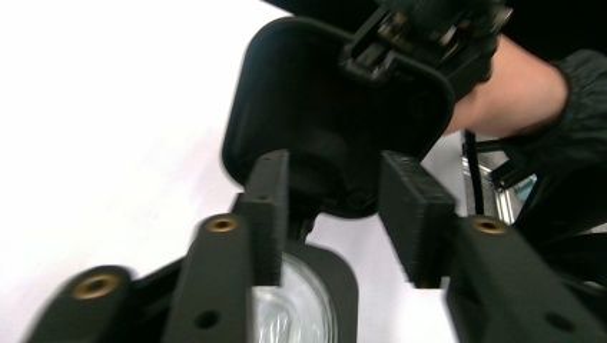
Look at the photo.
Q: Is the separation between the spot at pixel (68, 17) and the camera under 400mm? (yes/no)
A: Yes.
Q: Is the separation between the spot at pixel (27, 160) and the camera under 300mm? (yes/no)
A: Yes.
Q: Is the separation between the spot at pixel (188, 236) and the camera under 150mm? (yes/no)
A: No.
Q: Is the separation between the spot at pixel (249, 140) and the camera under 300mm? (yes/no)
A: Yes.
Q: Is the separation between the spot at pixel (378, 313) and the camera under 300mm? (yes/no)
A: Yes.
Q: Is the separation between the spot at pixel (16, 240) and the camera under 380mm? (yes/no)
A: Yes.
